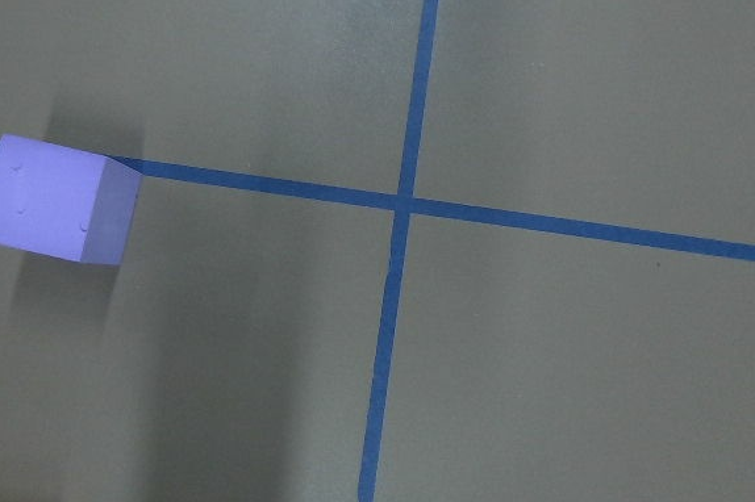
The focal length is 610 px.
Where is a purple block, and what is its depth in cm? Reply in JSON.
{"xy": [58, 201], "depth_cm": 33.2}
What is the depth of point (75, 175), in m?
0.33
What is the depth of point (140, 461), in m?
0.37
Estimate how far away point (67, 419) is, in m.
0.38
